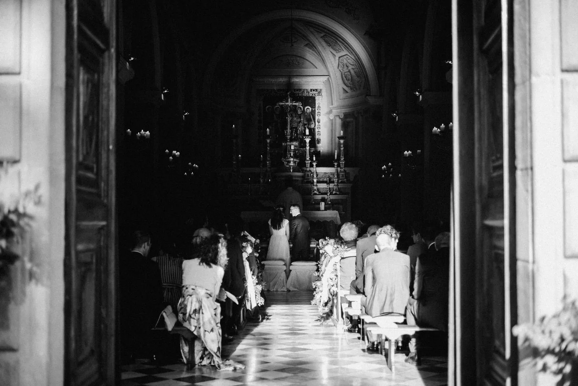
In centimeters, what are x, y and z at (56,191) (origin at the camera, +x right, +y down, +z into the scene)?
(-118, -1, 339)

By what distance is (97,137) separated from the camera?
13.8 ft

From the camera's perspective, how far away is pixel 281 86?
23.6 metres

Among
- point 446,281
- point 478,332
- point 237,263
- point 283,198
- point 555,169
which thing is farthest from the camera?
point 283,198

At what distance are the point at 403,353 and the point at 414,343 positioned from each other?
598 millimetres

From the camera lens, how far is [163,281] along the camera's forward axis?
7879 mm

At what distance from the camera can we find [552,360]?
2.91 meters

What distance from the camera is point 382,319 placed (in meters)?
7.18

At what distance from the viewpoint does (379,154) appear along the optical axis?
2136 cm

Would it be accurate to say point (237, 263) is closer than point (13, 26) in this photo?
No

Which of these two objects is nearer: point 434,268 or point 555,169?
point 555,169

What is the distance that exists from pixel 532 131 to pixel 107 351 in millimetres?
2838

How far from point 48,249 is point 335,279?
24.5ft

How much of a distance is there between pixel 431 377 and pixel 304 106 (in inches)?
693

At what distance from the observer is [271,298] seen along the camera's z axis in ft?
43.3

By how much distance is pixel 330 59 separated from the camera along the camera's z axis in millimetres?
22547

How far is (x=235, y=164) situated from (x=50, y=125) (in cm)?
1617

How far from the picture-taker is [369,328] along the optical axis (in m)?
6.88

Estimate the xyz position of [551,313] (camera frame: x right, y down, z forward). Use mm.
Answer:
(1254, 576, 3188)

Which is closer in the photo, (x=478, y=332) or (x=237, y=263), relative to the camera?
(x=478, y=332)

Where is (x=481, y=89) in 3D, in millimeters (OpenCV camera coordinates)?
(1215, -651, 4207)

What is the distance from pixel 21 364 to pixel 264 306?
29.2 feet

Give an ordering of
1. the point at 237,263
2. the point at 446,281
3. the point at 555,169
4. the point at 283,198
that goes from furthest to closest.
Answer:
the point at 283,198, the point at 237,263, the point at 446,281, the point at 555,169
